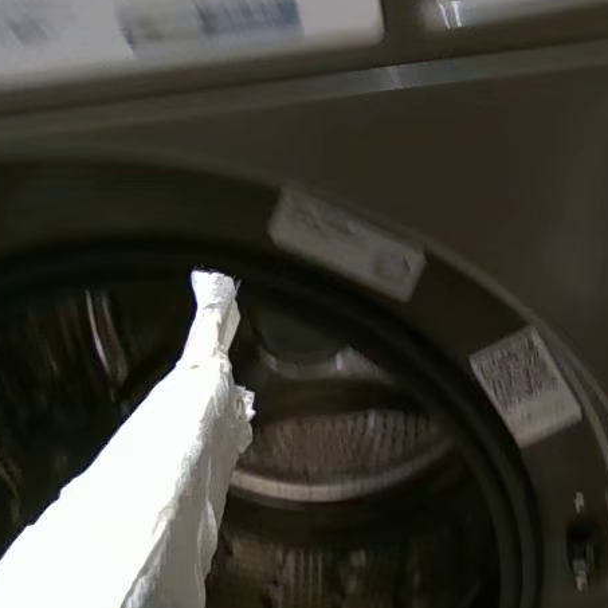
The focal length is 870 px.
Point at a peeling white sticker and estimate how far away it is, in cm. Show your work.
Pixel: (317, 231)
Edge pixels: (274, 212), (419, 277)
Size in pixels = sqrt((419 - 274)^2 + (277 - 212)^2) = 159 px
Real size ≈ 6.9 cm
Distance = focal length * real size / size in pixels = 870 * 6.9 / 159 = 37.8 cm
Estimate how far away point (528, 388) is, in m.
0.439
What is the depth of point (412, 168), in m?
0.351
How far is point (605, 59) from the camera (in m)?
0.330
